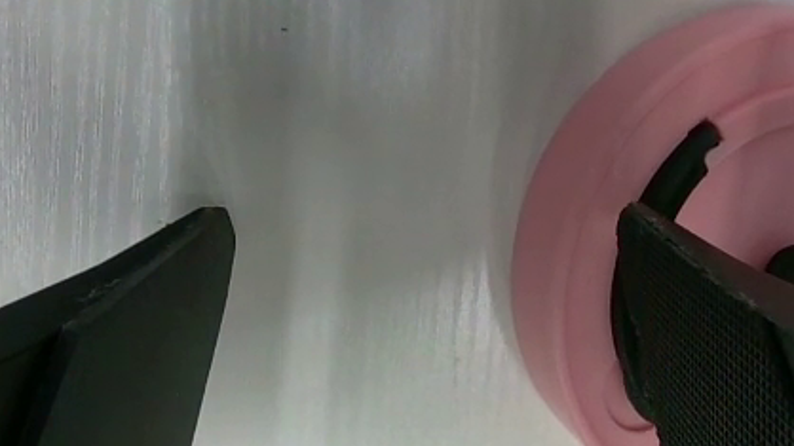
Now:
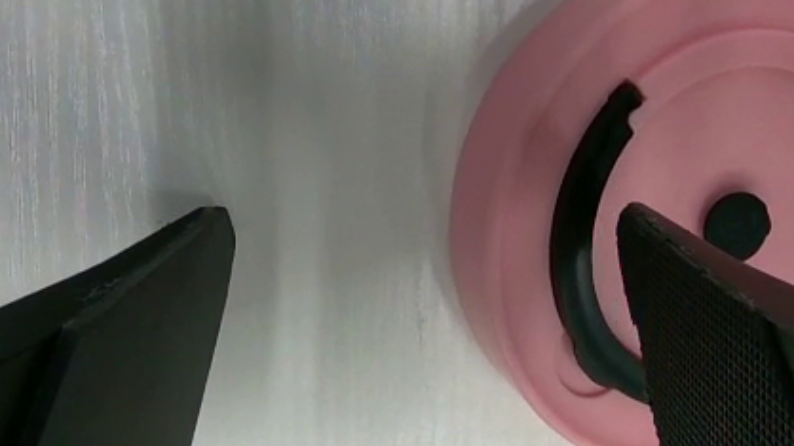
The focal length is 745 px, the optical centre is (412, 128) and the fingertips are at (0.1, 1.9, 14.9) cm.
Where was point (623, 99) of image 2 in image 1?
[700, 139]
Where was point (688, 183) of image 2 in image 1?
[752, 230]
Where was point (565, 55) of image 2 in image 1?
[644, 94]
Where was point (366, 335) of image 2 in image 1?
[387, 352]
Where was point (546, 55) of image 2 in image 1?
[624, 93]
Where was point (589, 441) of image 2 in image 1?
out of view
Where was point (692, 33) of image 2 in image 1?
[767, 83]
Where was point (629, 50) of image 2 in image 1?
[707, 94]
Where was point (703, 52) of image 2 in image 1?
[778, 102]
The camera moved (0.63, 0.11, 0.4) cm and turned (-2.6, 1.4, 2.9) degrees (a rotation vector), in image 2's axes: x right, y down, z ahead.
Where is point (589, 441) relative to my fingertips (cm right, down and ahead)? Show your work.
Same point in image 1: out of view, so can't triangulate
Estimated depth ≈ 17.4 cm
Right of the camera = (x − centre x) × depth ÷ focal length = (589 − 412) × 17.4 ÷ 745 = 4.1 cm
Down from the camera = (y − centre y) × depth ÷ focal length = (441 − 128) × 17.4 ÷ 745 = 7.3 cm
Offset = (right, down, depth) − fingertips = (4.1, 7.3, 17.4) − (0.1, 1.9, 14.9) = (4.0, 5.4, 2.5) cm
Would the fingertips close on that exact spot? no
